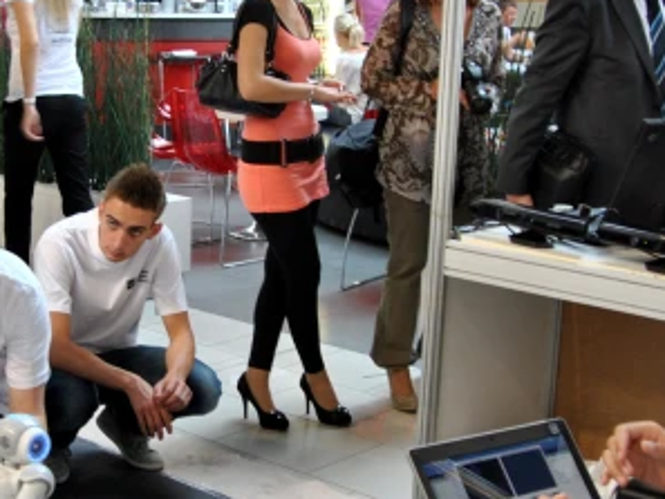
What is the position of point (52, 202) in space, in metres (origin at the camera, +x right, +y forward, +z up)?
(-1.26, 5.82, 0.21)

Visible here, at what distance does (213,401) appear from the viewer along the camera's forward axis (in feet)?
13.2

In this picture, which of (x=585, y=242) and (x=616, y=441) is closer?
(x=616, y=441)

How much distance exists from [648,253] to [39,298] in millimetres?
1460

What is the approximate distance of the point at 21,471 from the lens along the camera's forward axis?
266 cm

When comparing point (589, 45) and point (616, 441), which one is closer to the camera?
point (616, 441)

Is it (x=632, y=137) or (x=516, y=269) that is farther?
(x=632, y=137)

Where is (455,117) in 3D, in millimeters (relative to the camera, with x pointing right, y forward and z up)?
(246, 2707, 269)

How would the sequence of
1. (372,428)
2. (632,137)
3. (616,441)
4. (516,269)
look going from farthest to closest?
(372,428)
(632,137)
(516,269)
(616,441)

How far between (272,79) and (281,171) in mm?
309

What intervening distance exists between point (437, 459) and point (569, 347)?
47.4 inches

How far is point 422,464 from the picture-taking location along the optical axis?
202 centimetres

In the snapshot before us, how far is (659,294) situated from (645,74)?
1.23 m

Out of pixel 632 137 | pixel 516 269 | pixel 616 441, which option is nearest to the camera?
pixel 616 441

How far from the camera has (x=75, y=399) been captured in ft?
12.2

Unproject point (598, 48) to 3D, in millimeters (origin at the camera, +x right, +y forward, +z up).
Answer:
(675, 3456, 517)

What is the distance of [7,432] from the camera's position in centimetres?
267

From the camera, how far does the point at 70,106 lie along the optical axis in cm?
551

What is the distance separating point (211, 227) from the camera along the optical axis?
25.4 ft

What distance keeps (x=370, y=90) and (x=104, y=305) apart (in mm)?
1249

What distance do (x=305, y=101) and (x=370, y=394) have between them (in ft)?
3.86

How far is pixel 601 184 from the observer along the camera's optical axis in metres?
3.54

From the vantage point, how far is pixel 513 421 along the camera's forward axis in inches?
120
